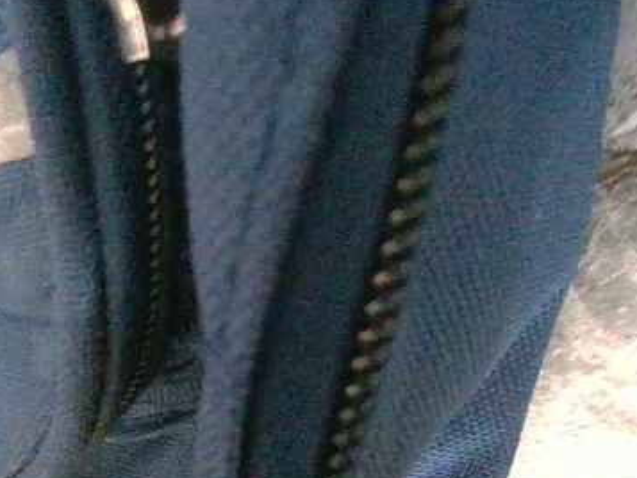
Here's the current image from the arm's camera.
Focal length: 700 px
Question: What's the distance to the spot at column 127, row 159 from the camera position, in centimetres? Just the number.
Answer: 9.8

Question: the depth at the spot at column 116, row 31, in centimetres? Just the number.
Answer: 9.1

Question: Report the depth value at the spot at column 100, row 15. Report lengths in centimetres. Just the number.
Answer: 9.0

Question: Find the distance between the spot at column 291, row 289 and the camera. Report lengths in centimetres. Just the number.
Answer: 6.3

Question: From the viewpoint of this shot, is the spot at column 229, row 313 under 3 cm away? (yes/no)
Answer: no

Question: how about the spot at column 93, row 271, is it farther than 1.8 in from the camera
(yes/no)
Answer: yes

